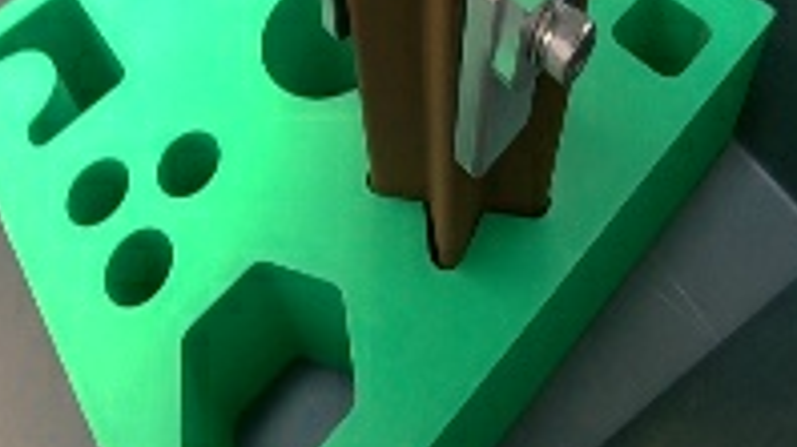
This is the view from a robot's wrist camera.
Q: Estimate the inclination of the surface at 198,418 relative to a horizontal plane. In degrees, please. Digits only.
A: 90
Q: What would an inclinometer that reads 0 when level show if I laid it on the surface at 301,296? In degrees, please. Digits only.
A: 86
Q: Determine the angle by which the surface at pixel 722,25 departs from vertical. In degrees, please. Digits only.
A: 89
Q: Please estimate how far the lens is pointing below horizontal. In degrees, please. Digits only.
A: 56
